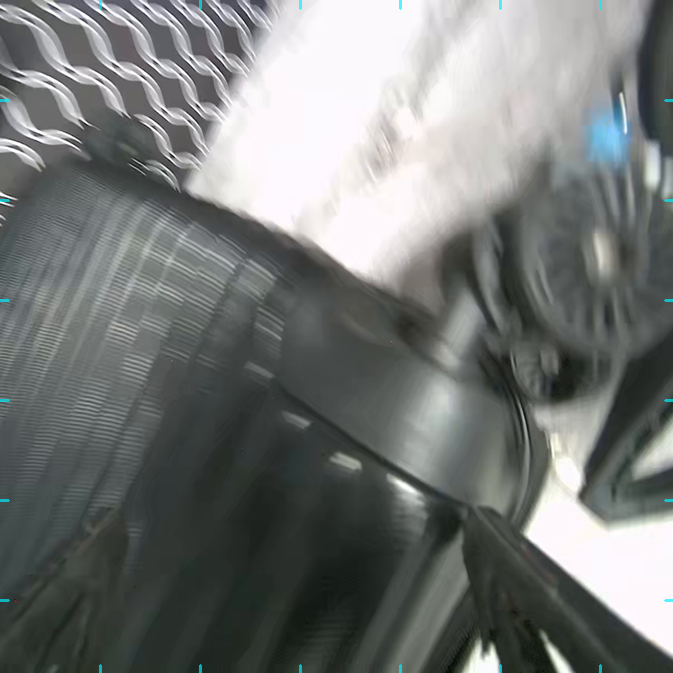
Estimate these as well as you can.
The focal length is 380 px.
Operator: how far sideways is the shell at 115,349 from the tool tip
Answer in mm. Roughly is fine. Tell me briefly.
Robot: For the shell at 115,349: 98 millimetres left.
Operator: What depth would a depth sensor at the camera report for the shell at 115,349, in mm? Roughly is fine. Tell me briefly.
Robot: Estimated at 202 millimetres.
